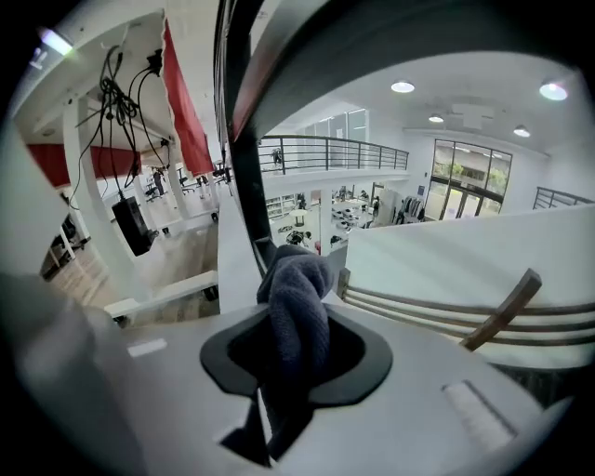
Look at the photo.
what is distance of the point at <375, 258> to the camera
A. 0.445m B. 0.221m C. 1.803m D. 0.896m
C.
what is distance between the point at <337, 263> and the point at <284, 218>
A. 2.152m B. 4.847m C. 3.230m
B.
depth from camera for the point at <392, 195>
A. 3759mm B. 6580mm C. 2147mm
B.
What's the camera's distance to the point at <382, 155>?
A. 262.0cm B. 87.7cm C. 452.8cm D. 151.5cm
C.
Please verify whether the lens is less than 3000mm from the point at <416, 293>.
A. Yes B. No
A.
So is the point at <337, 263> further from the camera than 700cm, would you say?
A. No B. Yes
A.
